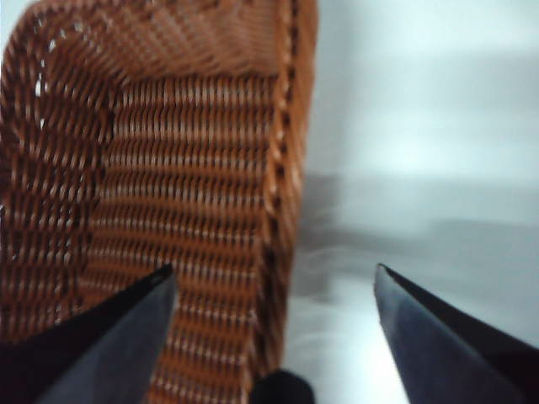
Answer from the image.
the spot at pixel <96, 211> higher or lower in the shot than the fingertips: Higher.
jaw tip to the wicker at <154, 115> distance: 0.160 meters.
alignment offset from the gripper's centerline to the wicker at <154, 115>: 0.078 meters left, 0.035 meters up.
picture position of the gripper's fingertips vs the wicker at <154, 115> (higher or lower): Lower.
